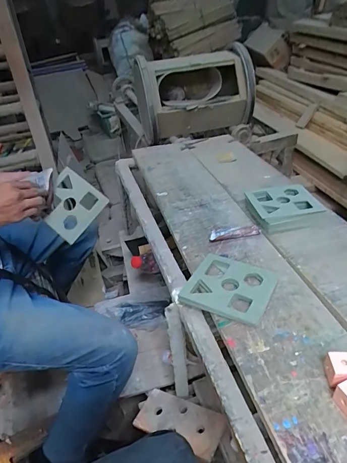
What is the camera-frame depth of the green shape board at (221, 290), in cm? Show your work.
Edges: (191, 276), (269, 301)
Actual size parallel to the image plane ≈ 14.0 cm
Size in pixels = √((269 - 191)² + (301 - 276)²) = 82 px
Focal length ≈ 340 px
Distance from the camera = focal length × actual size / size in pixels = 340 × 14.0 / 82 = 58.0 cm
